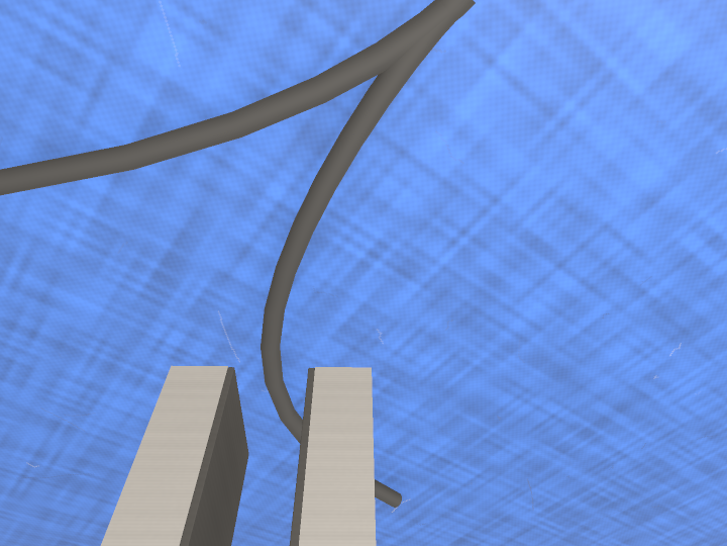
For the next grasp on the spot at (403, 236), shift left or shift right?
Right
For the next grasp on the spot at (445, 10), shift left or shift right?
Right
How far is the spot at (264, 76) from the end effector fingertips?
6.0 centimeters
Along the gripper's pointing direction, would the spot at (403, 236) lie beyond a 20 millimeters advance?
Yes
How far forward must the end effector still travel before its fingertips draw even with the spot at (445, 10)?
3.2 centimeters
